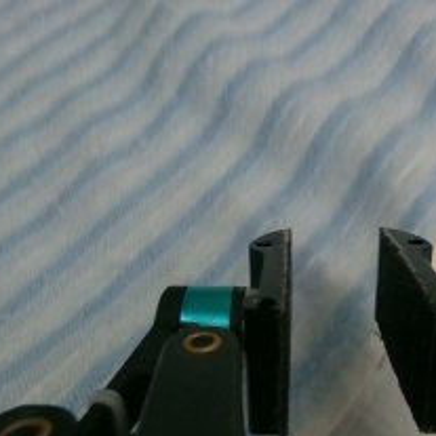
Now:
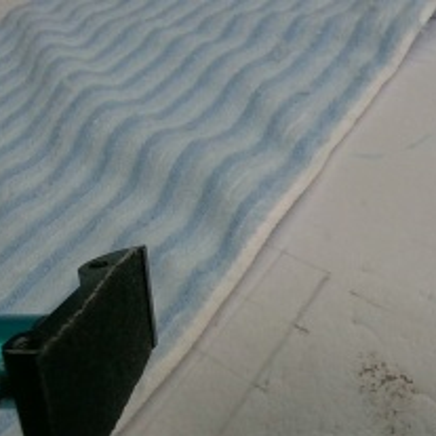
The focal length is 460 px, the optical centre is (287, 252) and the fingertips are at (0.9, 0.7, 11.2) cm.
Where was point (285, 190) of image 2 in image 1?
out of view
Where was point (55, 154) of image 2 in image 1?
[154, 99]
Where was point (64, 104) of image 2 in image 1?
[165, 32]
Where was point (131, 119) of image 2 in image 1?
[256, 61]
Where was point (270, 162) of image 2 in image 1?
out of view
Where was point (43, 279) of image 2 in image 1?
[145, 273]
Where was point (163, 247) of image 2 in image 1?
[308, 248]
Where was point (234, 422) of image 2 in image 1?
out of view
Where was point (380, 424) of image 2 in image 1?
out of view
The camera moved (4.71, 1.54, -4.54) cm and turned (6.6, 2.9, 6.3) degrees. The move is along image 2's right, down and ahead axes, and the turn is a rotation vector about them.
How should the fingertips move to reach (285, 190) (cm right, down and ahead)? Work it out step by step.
Same point in image 1: out of view, so can't triangulate
Estimated depth ≈ 19.2 cm
Right of the camera = (x - centre x) * depth / focal length = (285 - 287) * 19.2 / 460 = -0.1 cm
Down from the camera = (y - centre y) * depth / focal length = (190 - 252) * 19.2 / 460 = -2.6 cm
Offset = (right, down, depth) - fingertips = (-0.1, -2.6, 19.2) - (0.9, 0.7, 11.2) = (-1.0, -3.3, 8.0) cm
Between the fingers? no
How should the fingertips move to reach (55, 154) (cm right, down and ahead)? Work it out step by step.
Same point in image 1: (154, 99)
Lens distortion: small
Corrected for the turn = (154, 99) rotated by (-6.6, -2.9, -6.3) degrees = (120, 170)
Shift in x = 120 - 55 = 65 px
Pixels from centre = 120 - 287 = -167 px
Depth = (focal length * move right - pixels from centre * move ahead) / shift = (460 * 4.71 - (-167) * (-4.54)) / 65 = (2166.6 - 758.18) / 65 = 1408.42 / 65 = 21.7 cm
Right of the camera = (x - centre x) * depth / focal length = (55 - 287) * 21.7 / 460 = -10.9 cm
Down from the camera = (y - centre y) * depth / focal length = (154 - 252) * 21.7 / 460 = -4.6 cm
Offset = (right, down, depth) - fingertips = (-10.9, -4.6, 21.7) - (0.9, 0.7, 11.2) = (-11.8, -5.3, 10.5) cm
Between the fingers? no
